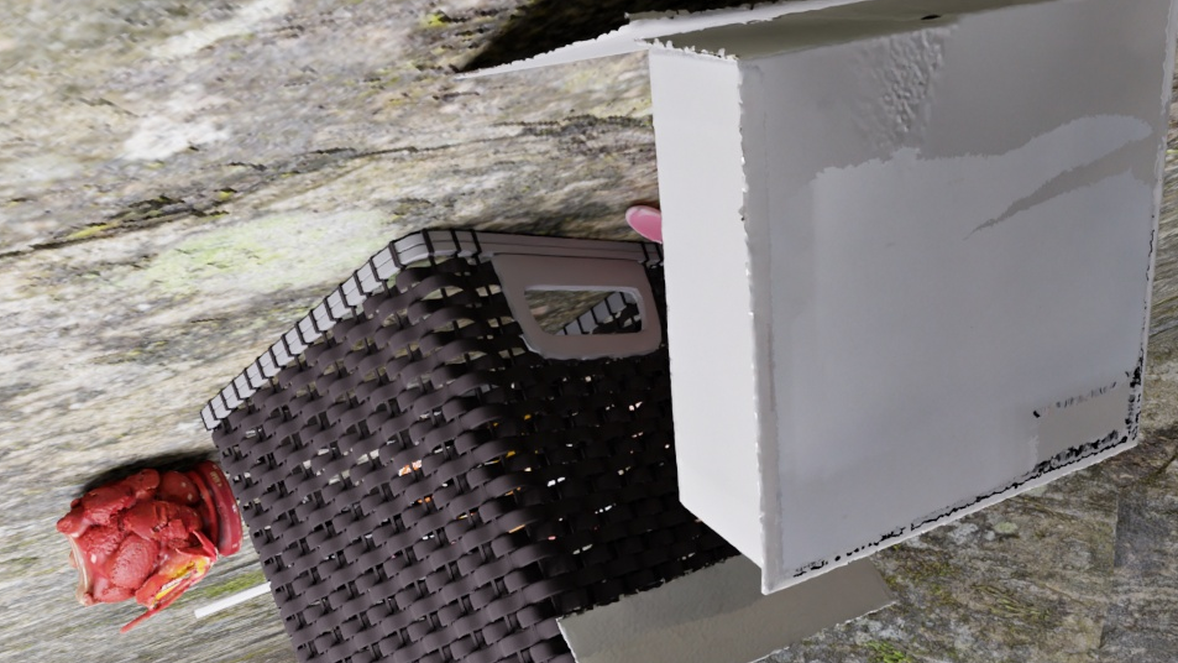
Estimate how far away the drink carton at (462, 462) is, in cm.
101.3
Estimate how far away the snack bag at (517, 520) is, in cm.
122.4
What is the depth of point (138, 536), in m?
0.72
